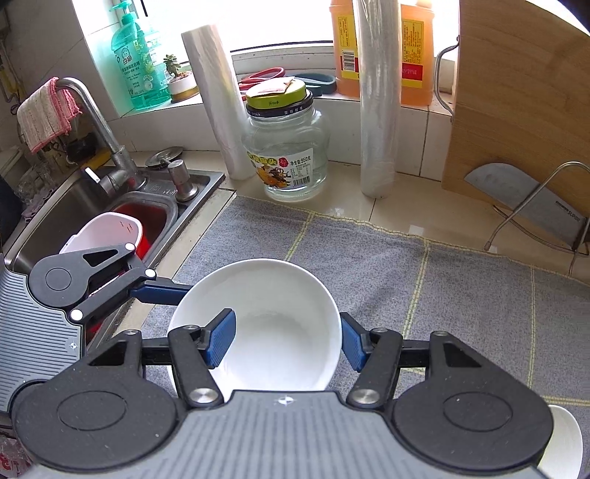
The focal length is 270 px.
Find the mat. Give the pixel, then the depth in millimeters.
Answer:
(406,264), 278 millimeters

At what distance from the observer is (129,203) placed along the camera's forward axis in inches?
18.62

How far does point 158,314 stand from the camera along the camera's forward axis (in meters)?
0.29

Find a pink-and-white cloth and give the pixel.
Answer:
(44, 114)

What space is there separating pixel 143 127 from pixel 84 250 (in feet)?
1.70

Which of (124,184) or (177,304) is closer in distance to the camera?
(177,304)

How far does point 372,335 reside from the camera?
0.10 meters

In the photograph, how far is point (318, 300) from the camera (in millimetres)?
147

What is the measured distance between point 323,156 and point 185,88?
13.46 inches

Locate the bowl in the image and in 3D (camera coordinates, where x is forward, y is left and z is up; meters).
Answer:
[273, 331], at (0.166, 0.008, -0.050)

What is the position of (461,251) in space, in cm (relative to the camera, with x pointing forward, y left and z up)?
(27.5, -20.6, 0.0)

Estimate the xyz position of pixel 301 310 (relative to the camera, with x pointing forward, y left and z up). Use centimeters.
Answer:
(15.8, -0.9, -3.4)

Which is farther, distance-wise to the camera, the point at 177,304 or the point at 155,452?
the point at 177,304

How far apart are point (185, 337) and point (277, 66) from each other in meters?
0.51

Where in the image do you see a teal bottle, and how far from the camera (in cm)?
(142,62), 41.3 cm

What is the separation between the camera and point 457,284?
0.25 m

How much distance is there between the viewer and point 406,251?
0.28 m

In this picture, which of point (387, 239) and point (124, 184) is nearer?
point (387, 239)

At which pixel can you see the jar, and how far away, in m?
(286, 147), 0.303 m

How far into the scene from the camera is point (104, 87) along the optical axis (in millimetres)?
455

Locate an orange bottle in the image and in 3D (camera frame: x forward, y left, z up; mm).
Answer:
(413, 55), at (241, -155, 238)

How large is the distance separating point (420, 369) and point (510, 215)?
0.20 metres

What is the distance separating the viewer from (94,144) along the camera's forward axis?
61.8 centimetres
